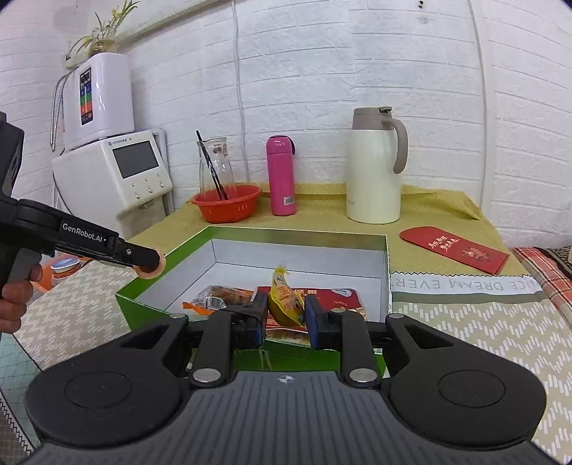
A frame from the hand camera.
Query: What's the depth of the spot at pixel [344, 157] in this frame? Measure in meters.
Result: Its depth is about 0.652 m.
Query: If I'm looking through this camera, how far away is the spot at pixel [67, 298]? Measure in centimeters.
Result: Somewhere near 34.3 cm.
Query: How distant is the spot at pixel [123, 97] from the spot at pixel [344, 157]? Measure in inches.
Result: Roughly 27.2 in in a straight line.
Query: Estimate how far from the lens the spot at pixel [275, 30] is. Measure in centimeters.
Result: I'd say 56.3 cm.
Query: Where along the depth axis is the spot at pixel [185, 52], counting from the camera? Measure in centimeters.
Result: Its depth is about 64.5 cm.
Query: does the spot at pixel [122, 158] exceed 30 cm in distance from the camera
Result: Yes
